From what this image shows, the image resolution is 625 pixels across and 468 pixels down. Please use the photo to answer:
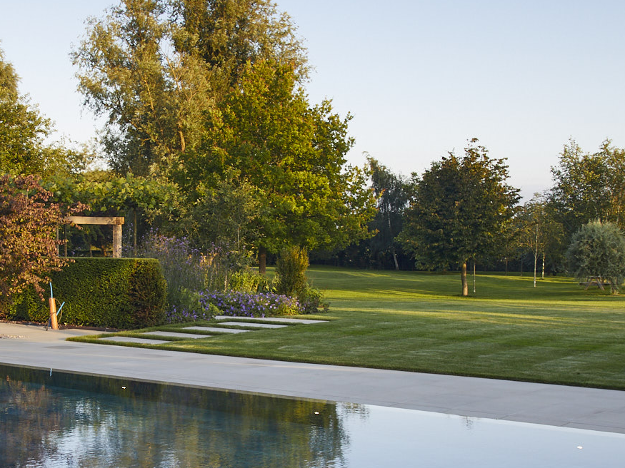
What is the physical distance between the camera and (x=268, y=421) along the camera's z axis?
9438 mm

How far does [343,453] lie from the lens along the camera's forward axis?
26.3 ft

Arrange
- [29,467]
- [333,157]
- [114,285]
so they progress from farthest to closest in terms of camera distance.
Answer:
[333,157] → [114,285] → [29,467]

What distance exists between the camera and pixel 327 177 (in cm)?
3025

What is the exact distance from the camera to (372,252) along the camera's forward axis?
6057 cm

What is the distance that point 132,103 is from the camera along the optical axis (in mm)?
36446

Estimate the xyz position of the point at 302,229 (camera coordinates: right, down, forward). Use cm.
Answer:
(-37, -14, 2946)

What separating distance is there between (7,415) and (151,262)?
9799mm

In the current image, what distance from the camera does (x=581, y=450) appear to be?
836cm

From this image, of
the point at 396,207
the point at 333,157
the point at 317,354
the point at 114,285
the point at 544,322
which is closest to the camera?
the point at 317,354

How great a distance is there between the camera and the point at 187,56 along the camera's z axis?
36888 millimetres

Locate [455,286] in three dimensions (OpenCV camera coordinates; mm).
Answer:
(6909, 2627, 45259)

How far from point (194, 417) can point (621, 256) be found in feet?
118

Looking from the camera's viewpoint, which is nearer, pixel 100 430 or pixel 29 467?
pixel 29 467

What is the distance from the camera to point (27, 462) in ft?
23.6

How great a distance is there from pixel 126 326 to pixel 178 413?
9387mm

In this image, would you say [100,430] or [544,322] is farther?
[544,322]

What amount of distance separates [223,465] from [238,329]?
38.4 ft

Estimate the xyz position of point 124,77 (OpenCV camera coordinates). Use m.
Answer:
(-7.60, -6.32, 36.04)

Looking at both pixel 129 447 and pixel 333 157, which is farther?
pixel 333 157

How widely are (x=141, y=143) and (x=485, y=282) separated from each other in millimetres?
21102

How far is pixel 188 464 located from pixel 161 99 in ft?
98.3

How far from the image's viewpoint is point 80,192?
82.6 feet
